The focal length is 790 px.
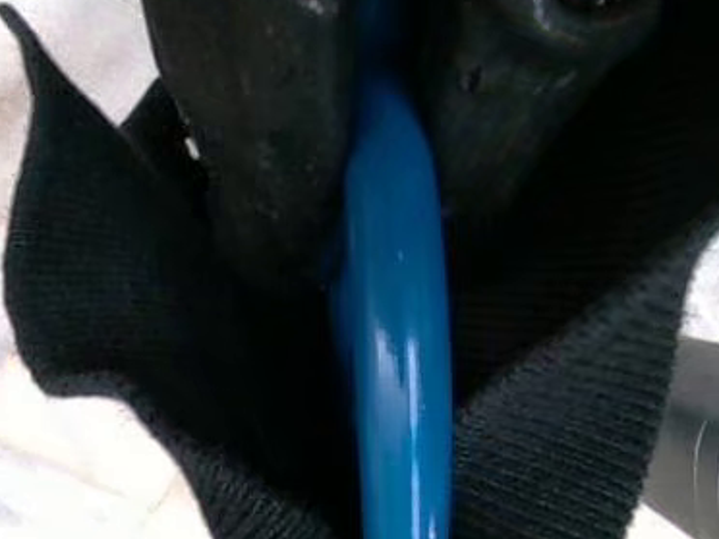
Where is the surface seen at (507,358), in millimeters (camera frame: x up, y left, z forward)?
(-8, -14, 75)

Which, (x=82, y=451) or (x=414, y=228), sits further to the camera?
(x=82, y=451)

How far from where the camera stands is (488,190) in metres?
0.070

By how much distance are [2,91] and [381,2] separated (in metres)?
0.809

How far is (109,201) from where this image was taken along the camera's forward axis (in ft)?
0.263

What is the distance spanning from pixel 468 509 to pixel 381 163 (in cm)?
3.9

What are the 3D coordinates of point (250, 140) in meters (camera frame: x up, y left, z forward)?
(0.010, 0.009, 0.063)

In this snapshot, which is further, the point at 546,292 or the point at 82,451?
the point at 82,451

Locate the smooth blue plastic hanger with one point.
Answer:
[393,427]

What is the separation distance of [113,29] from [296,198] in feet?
2.564

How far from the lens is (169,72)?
6.3 cm

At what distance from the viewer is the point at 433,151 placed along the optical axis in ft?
0.215

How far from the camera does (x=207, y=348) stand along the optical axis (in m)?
0.079

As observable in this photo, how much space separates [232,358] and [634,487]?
0.145 feet

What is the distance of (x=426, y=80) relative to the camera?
0.204 ft

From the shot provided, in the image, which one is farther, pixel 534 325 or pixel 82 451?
pixel 82 451

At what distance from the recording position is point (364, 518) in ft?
0.239

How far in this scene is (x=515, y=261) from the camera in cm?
7.7
